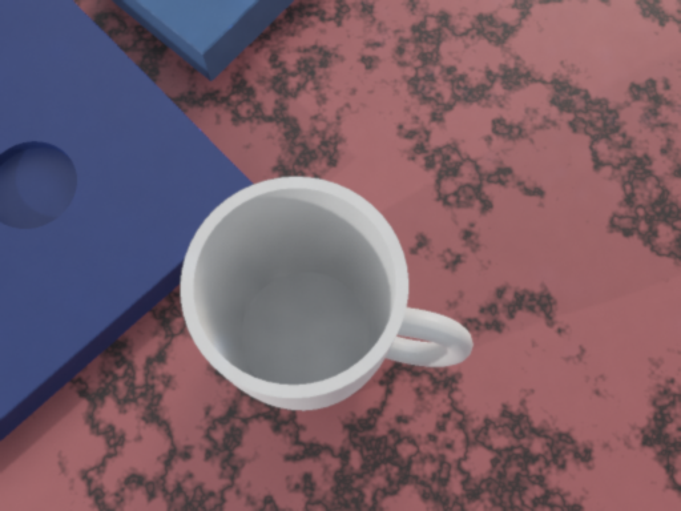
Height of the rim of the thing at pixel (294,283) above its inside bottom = 0.095 metres
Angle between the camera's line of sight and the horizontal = 74 degrees
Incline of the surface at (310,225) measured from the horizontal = 88 degrees
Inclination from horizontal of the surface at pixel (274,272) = 82 degrees
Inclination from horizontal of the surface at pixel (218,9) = 0 degrees
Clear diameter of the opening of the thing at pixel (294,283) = 0.067 metres
